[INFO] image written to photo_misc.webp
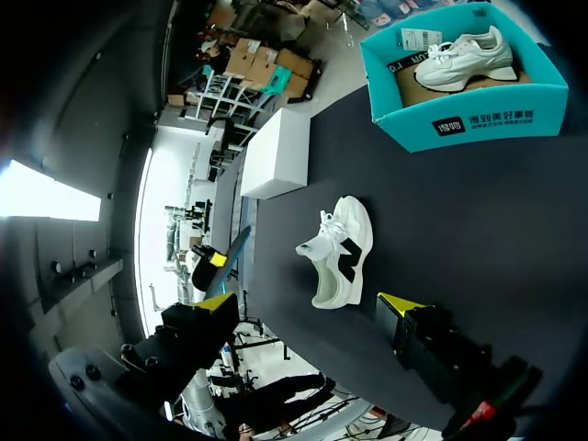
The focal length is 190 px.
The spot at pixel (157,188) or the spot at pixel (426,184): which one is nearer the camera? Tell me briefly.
The spot at pixel (426,184) sits closer.
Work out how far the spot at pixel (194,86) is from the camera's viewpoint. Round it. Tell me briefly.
It's about 2.5 meters away.
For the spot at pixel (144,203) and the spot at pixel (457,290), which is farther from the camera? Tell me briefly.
The spot at pixel (144,203), by depth.
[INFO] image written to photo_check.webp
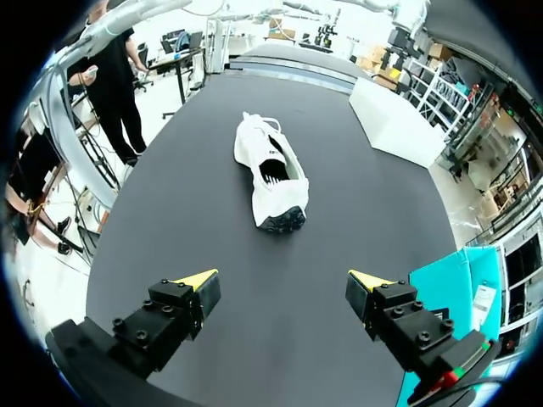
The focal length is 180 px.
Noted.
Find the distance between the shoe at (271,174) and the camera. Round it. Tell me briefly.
It's about 0.3 meters away.
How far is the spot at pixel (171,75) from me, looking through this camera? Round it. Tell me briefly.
2.6 meters, roughly.
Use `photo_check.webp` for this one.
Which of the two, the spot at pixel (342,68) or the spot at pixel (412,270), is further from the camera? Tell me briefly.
The spot at pixel (342,68), by depth.
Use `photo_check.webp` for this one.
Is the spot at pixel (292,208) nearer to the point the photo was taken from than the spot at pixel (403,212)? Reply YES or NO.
YES
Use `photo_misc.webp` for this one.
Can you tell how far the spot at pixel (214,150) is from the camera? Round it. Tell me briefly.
Approximately 3.3 meters.
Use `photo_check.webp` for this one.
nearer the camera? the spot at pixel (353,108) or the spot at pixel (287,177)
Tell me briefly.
Closer: the spot at pixel (287,177)
